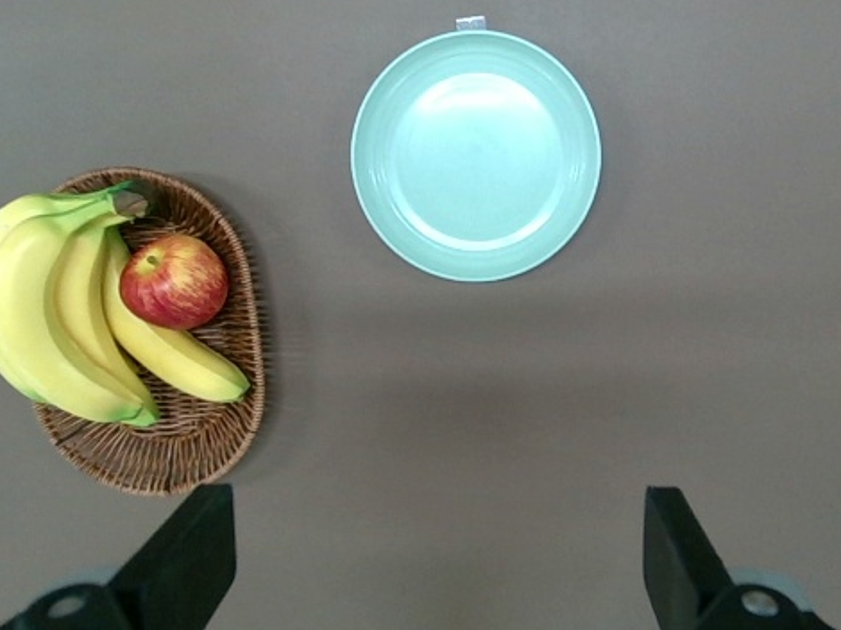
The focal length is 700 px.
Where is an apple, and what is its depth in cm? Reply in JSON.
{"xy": [176, 280], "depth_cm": 52.5}
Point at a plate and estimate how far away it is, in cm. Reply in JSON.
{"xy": [476, 154], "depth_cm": 56.3}
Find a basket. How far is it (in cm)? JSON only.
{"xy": [199, 437], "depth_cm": 60.0}
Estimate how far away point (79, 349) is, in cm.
52.4
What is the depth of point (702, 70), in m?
0.553
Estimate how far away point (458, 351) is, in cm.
59.1
